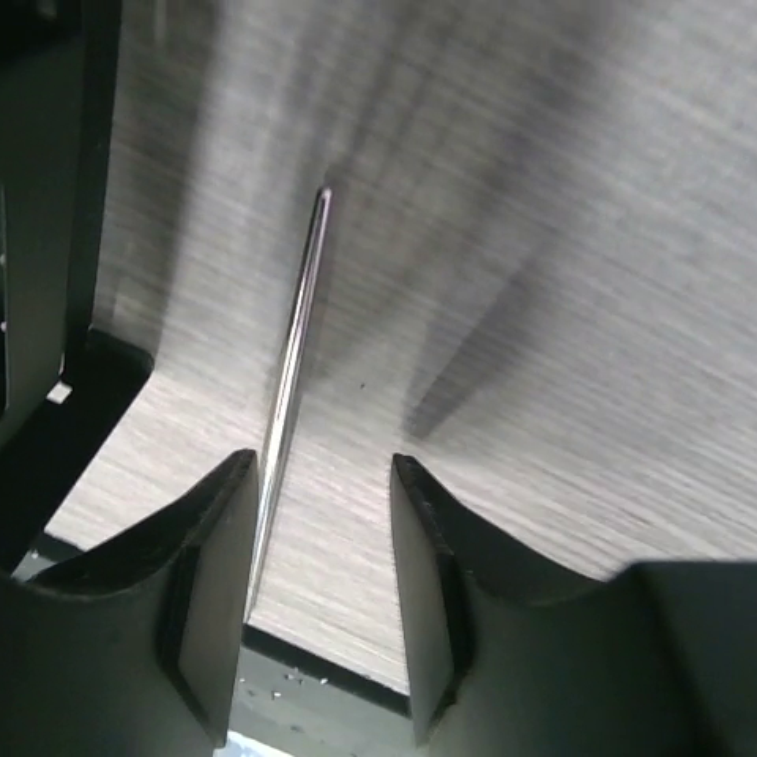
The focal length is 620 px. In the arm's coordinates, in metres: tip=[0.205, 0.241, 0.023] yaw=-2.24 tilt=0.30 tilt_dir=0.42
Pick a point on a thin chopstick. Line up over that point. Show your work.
Thin chopstick: at (292, 354)
Spot straight below the gripper: (330, 423)
Gap right in the picture ≈ -0.009 m
Gap up in the picture ≈ 0.022 m
Picture right, in the arm's axes = (cos(yaw), sin(yaw)) = (cos(-2.24), sin(-2.24)) = (-0.620, -0.784)
Picture up, in the arm's axes = (-sin(yaw), cos(yaw)) = (0.784, -0.620)
Move = gap right × picture right + gap up × picture up = -0.009 × (-0.620, -0.784) + 0.022 × (0.784, -0.620) = (0.023, -0.007) m
New position = tip + move = (0.205, 0.241) + (0.023, -0.007) = (0.228, 0.234) m
Length of the move = √(0.023² + (-0.007)²) = 0.024 m
Lined up before the move (within 0.02 m)? 0.024 ≥ 0.02, so no
